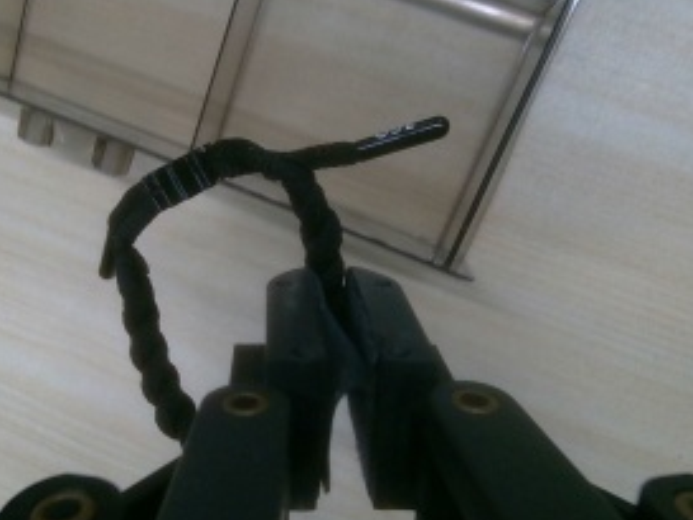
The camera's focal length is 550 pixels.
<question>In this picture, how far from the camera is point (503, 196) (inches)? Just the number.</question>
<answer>6</answer>
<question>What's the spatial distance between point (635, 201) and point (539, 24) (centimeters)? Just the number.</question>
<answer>5</answer>
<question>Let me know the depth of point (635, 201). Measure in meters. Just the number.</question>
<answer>0.16</answer>
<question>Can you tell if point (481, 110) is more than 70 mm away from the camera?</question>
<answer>yes</answer>
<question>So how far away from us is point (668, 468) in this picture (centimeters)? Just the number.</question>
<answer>17</answer>
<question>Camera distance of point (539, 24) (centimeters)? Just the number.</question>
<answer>15</answer>
